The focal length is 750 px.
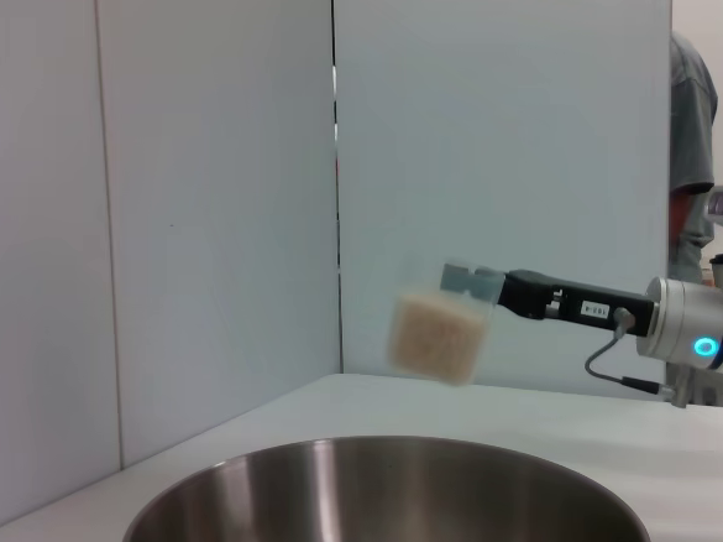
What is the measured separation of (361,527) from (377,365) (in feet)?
1.955

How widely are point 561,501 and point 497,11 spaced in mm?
670

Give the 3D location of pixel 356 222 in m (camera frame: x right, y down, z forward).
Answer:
(-0.007, -0.066, 1.014)

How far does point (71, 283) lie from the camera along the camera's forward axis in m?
0.603

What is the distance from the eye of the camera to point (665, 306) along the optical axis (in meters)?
0.571

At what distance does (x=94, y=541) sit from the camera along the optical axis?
1.681ft

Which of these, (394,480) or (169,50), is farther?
(169,50)

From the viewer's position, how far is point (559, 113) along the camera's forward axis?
2.877 ft

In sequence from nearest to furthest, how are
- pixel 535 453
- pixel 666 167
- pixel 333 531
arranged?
pixel 333 531, pixel 535 453, pixel 666 167

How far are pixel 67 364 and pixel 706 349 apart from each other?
49.0 centimetres

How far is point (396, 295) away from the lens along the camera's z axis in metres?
0.995

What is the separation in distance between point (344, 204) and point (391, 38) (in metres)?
0.221

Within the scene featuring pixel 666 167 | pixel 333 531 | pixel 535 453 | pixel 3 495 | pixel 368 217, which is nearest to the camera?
pixel 333 531

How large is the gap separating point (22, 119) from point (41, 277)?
119 millimetres

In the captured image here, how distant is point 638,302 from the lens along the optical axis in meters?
0.580

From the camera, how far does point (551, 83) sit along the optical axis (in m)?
0.878

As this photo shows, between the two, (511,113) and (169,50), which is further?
(511,113)

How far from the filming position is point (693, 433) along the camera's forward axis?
71.2 cm

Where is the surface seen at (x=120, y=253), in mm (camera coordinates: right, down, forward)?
(-209, -16, 653)

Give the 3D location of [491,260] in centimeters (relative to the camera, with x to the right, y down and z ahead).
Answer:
(16.0, -1.3, 93.0)

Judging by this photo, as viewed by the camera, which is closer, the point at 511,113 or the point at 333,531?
the point at 333,531

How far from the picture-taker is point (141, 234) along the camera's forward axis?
0.677 meters

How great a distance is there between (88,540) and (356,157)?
2.035 ft
